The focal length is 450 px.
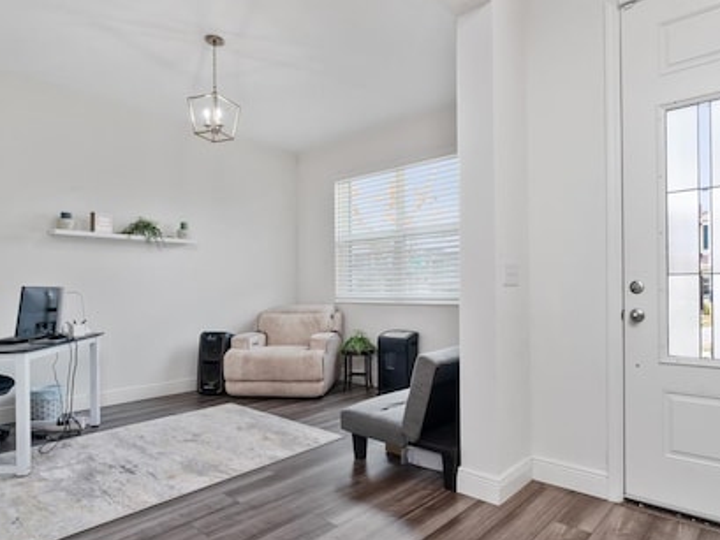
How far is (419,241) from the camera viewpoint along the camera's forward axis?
16.5ft

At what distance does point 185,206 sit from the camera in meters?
5.19

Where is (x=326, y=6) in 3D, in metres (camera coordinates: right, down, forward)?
(-0.20, -1.69, 3.02)

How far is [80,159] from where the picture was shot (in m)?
4.52

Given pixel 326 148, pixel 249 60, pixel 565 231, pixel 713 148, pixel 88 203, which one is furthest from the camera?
pixel 326 148

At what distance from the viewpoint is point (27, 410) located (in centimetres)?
283

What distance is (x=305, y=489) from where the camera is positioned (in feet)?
8.04

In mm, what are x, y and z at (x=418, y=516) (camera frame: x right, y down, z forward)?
(284, 1178, 2083)

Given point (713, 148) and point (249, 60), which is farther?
point (249, 60)

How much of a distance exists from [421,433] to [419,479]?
25 centimetres

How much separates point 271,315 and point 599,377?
4089mm

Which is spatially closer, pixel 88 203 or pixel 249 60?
pixel 249 60

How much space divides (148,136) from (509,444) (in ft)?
15.1

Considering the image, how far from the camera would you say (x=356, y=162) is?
5610mm

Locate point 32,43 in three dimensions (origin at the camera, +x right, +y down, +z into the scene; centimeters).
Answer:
(-239, -166, 363)

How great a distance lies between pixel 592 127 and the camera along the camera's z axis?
2253 millimetres

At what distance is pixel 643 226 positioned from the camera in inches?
82.6

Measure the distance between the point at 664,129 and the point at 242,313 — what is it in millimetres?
4750

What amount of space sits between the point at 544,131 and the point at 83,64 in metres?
3.68

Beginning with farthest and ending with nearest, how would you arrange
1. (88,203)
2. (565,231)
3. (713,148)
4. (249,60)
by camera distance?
(88,203), (249,60), (565,231), (713,148)

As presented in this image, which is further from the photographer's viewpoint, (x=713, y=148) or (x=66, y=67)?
(x=66, y=67)

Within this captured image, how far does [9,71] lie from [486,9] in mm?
4045

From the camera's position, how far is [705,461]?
1882mm
